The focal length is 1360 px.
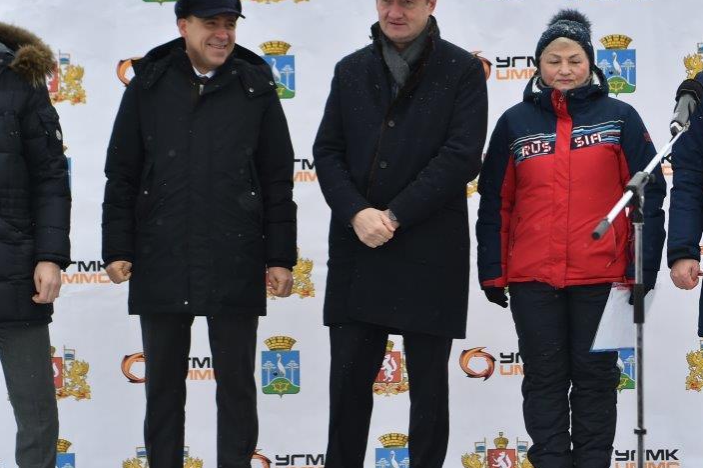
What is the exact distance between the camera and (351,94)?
451 centimetres

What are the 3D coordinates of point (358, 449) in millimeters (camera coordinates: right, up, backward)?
(25, -714, -4560)

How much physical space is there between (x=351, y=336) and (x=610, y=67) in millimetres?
1531

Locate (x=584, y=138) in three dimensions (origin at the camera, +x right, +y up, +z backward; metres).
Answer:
(0.78, 0.32, -4.51)

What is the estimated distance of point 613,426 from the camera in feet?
14.9

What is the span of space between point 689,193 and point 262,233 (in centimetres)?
142

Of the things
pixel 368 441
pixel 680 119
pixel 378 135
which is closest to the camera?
pixel 680 119

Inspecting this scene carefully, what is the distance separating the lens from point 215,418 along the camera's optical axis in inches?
207

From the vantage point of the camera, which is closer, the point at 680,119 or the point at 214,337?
the point at 680,119

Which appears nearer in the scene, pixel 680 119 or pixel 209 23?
pixel 680 119

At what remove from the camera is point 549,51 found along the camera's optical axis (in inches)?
178

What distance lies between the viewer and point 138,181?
4.61 meters

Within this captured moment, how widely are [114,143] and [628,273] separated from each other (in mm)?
1767

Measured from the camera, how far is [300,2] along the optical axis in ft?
17.0

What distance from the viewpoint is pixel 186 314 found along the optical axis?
4512 mm

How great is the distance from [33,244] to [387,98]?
126 cm

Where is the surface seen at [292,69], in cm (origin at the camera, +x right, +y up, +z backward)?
(-23, 63, -521)

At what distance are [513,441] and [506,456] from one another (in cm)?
6

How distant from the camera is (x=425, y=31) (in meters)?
4.50

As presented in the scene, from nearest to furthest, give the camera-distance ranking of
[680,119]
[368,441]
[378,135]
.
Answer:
[680,119]
[378,135]
[368,441]

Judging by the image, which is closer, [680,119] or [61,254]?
[680,119]

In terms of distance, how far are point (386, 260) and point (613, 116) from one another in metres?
0.91

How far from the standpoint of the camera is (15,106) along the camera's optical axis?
4.47 m
